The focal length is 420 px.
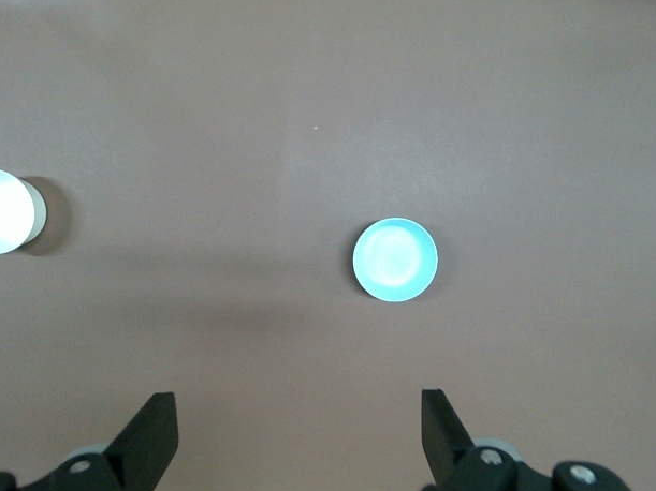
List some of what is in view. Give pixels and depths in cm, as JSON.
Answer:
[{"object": "blue bowl", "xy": [395, 261], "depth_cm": 61.9}, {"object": "white bowl", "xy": [5, 211], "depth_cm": 58.7}]

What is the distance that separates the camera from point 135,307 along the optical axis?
24.93 inches

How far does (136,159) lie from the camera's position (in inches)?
24.08

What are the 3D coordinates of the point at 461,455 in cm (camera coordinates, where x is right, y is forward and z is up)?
(3.6, 11.2, -5.7)

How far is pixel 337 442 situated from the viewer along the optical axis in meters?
0.650

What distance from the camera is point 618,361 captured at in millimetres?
634

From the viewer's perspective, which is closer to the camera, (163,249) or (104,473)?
(104,473)

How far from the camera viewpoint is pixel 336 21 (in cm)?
59.2

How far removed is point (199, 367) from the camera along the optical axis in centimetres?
64.1

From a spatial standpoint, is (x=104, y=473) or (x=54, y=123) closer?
(x=104, y=473)

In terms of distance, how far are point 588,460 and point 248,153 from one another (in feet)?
2.336

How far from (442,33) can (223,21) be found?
314 millimetres

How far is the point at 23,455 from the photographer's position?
25.80 inches

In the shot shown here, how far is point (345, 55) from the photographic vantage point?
1.955ft

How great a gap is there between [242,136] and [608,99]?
0.535 meters

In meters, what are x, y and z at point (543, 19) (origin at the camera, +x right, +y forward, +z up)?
(0.308, 0.590, 0.323)

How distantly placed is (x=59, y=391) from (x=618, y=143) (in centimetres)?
93.2

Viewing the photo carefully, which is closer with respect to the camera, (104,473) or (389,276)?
(104,473)
